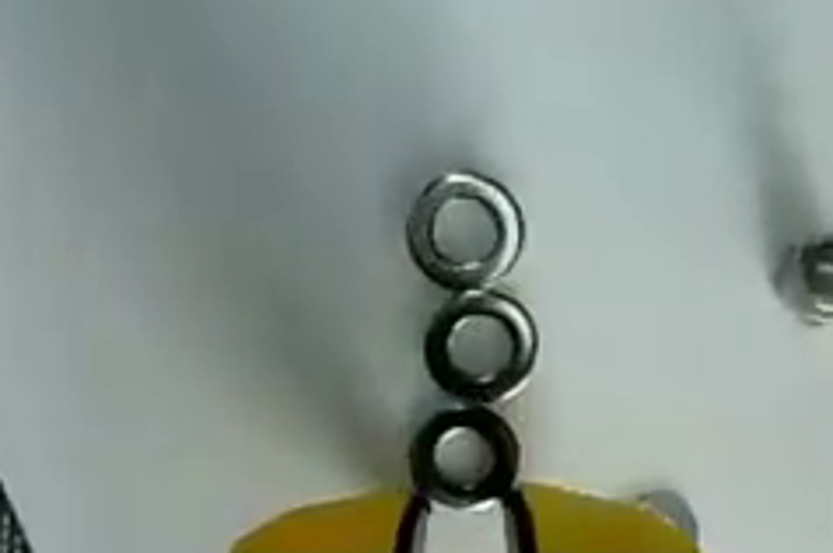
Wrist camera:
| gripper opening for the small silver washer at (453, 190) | 18 mm |
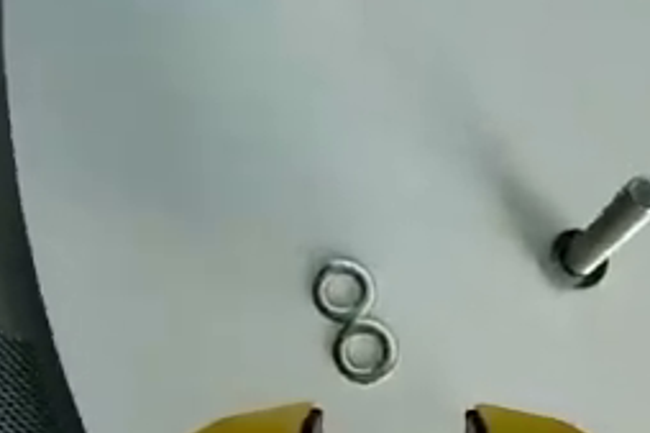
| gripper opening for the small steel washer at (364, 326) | 19 mm |
